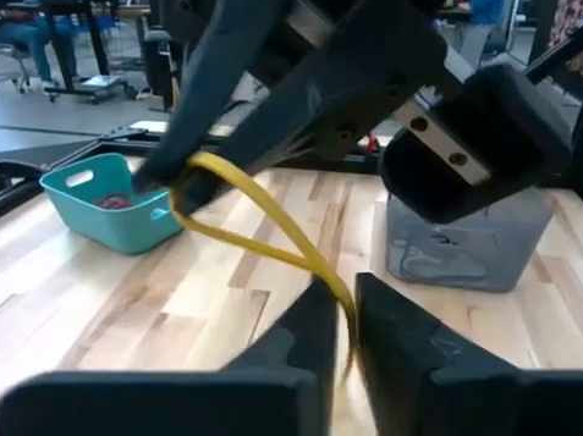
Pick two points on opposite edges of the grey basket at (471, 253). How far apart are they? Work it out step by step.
Real size ≈ 12.5 cm
Edge pixels: (388, 240), (538, 240)
Apparent size = 538 - 388 = 150 px
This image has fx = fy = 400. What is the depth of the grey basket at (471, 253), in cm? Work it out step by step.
Depth = focal length × real size / apparent size = 400 × 12.5 / 150 = 33.3 cm
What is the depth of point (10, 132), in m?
3.325
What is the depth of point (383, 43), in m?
0.107
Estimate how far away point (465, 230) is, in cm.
33.4
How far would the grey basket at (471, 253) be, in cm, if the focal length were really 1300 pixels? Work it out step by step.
Depth = focal length × real size / apparent size = 1300 × 12.5 / 150 = 108.3 cm
